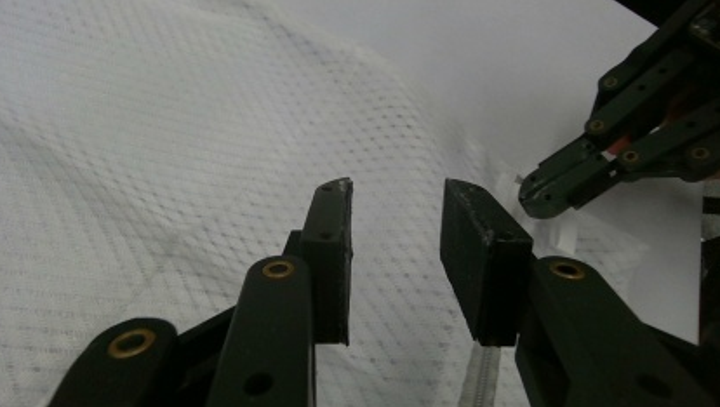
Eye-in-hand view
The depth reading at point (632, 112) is 167 millimetres.
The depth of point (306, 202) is 176 millimetres.
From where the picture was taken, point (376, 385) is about 153 millimetres away.
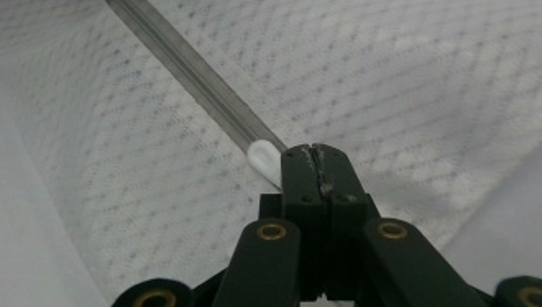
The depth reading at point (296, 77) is 141 millimetres.
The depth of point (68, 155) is 164 millimetres.
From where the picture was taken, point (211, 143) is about 143 millimetres away.
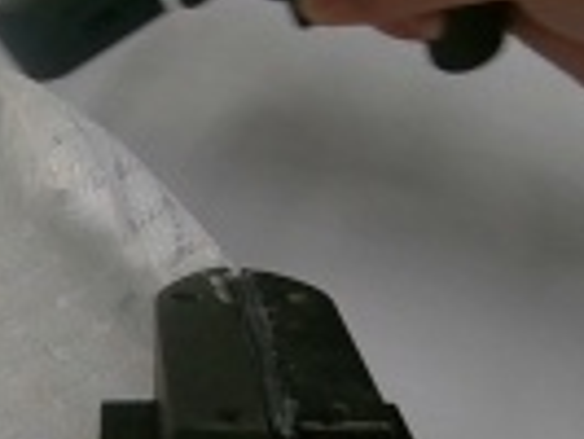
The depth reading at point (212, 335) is 104 millimetres.
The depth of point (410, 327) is 305 millimetres.
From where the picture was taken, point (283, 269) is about 298 millimetres away.
